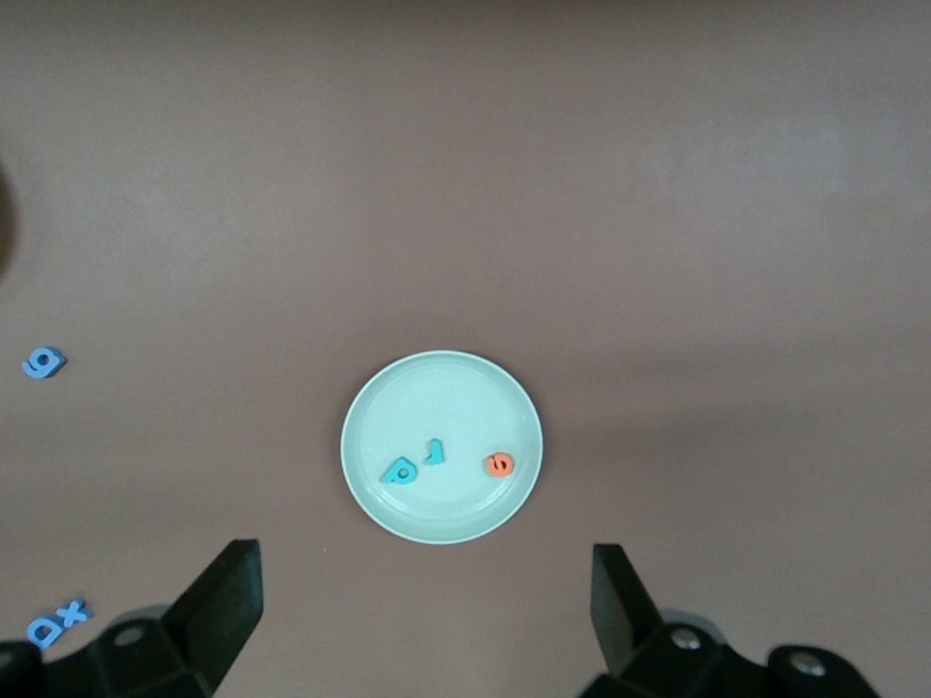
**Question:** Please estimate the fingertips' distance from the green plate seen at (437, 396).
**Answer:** About 0.403 m

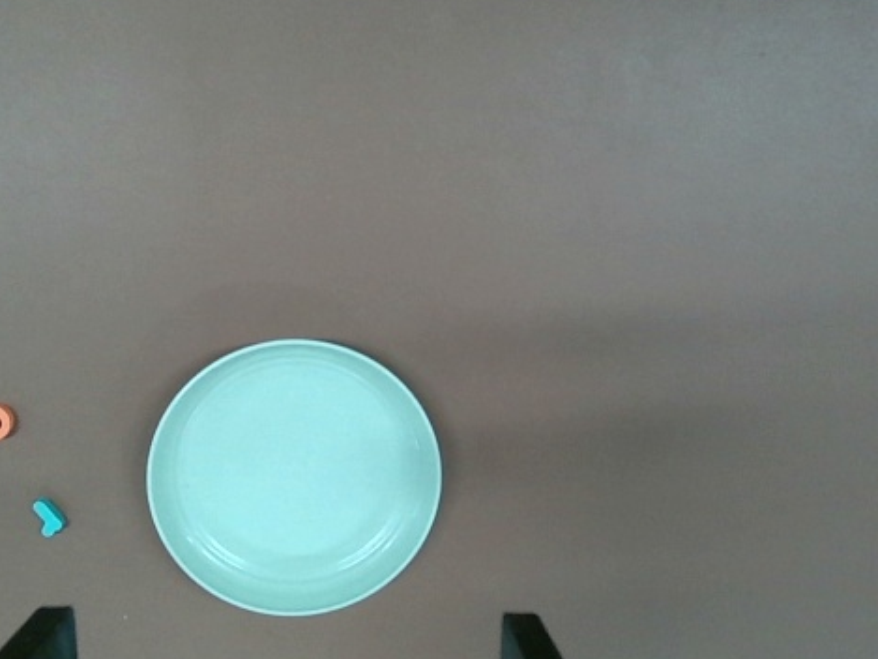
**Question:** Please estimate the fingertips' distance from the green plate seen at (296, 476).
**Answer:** About 0.347 m

